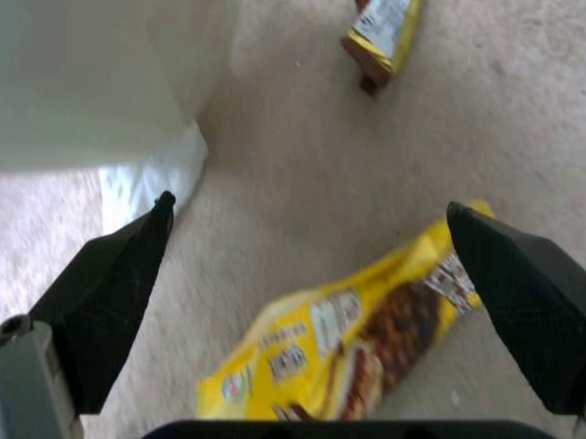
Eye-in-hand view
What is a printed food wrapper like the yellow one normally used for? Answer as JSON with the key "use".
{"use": "packaging a snack"}
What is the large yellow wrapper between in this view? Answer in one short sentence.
It is between the two black gripper fingers.
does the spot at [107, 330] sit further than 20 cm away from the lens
no
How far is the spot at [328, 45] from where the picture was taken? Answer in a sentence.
The spot at [328, 45] sits about 26.4 cm away.
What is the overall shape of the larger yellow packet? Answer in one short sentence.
It is long and narrow.
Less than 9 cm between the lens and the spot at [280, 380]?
no
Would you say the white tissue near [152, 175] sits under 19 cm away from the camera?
no
